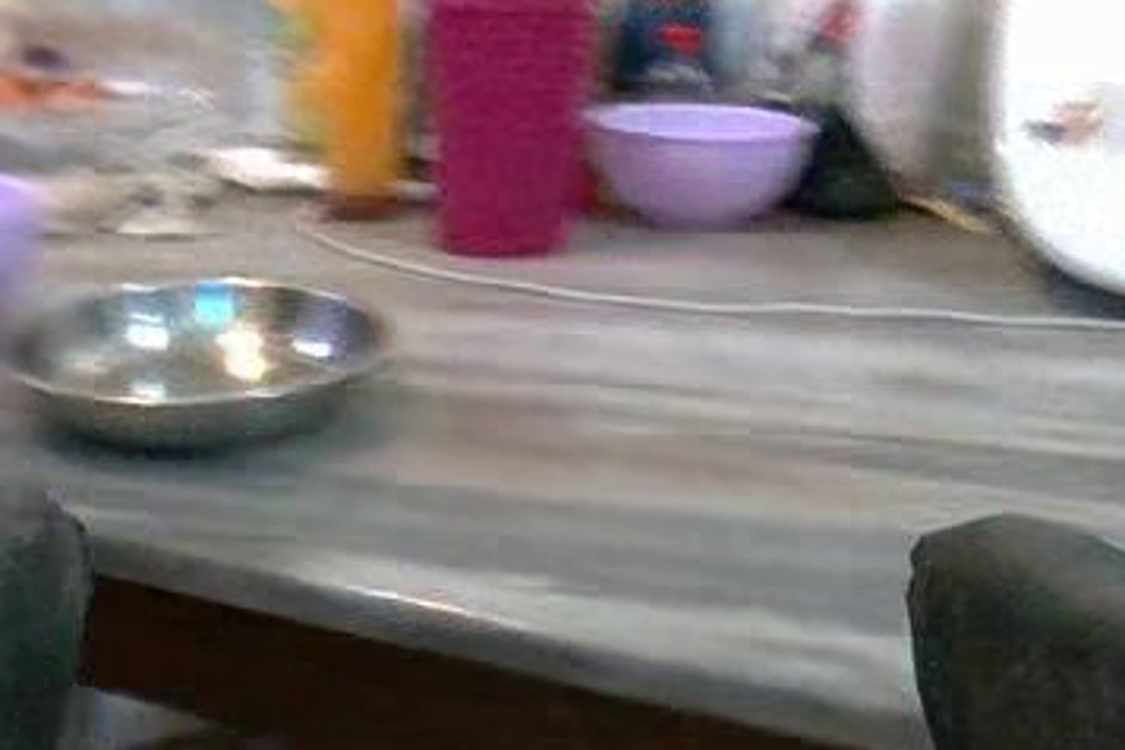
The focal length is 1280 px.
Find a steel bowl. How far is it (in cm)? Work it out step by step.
Location: (190, 367)
Edges: (14, 363), (382, 363)
Size in the image = 382 − 14 = 368 px
Physical size ≈ 13.0 cm
Distance from the camera = focal length × physical size / size in the image = 1280 × 13.0 / 368 = 45.2 cm
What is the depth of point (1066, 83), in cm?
59.8
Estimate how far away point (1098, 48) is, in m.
0.598
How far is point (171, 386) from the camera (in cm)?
46.5
